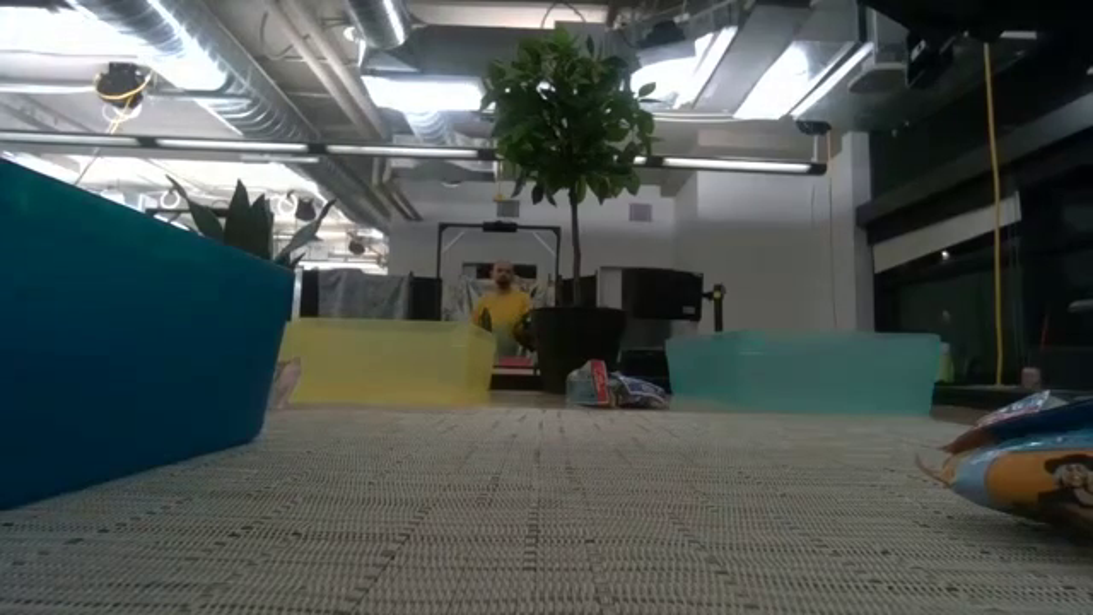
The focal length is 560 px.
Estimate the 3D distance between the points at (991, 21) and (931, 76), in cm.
6.0
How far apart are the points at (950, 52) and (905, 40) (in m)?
0.050
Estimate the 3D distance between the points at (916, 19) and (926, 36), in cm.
2.1
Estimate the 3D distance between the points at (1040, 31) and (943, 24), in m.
0.075
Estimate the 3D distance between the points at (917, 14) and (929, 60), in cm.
9.1
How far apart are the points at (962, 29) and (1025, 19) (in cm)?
4.0
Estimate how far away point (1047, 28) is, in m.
0.409
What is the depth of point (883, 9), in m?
0.423
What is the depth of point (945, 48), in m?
0.464
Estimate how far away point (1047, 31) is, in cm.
41.1
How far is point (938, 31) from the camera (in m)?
0.420
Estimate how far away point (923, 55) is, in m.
0.486
